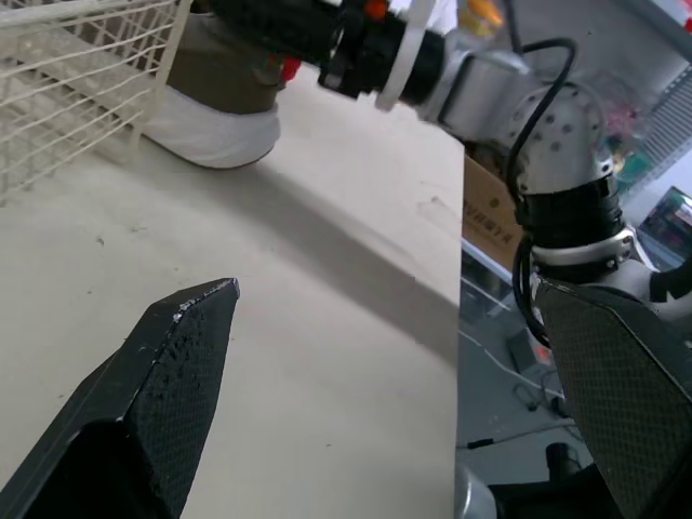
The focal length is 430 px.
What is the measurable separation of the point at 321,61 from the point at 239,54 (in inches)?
1.71

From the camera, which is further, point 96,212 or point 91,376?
point 96,212

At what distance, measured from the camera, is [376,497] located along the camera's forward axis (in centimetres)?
17.3

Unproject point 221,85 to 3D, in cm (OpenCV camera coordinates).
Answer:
(-6.8, -9.3, 22.6)

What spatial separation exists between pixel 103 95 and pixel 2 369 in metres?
0.129

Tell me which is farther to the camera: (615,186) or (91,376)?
(615,186)

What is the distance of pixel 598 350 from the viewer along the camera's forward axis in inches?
3.03

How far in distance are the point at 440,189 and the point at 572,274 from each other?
0.669 ft

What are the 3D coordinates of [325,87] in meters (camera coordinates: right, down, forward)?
(-0.013, -0.101, 0.247)

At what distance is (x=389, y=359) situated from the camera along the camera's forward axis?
23.8 cm

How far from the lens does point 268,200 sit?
10.83 inches

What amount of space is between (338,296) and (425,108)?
129 mm

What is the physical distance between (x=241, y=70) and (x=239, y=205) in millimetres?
75

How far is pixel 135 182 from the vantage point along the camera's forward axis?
0.712 feet

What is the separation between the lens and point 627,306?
2.97 inches

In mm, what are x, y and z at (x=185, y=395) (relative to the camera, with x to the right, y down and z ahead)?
(-28, 23, 72)

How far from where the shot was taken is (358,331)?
0.239m

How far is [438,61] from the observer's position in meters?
0.249

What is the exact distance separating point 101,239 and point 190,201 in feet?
0.189

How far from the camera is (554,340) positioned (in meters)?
0.093

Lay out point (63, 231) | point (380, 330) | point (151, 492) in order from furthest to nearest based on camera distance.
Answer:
point (380, 330) > point (63, 231) > point (151, 492)

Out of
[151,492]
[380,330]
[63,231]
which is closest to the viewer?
[151,492]

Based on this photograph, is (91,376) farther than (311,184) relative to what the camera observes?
No
